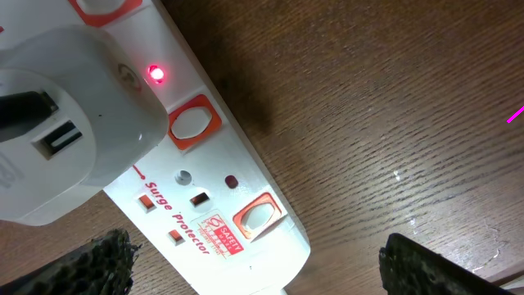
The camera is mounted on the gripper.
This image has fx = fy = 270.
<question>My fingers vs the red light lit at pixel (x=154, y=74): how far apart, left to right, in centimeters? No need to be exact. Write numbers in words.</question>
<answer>Left by four centimetres</answer>
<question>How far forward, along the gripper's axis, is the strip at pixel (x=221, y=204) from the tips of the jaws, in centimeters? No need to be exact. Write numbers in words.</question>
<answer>Three centimetres</answer>
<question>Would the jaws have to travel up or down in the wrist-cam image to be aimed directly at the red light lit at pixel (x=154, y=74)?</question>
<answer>Up</answer>
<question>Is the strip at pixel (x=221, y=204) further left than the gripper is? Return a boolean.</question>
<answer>True</answer>
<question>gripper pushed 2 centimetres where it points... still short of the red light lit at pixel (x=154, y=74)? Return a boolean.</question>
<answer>True</answer>
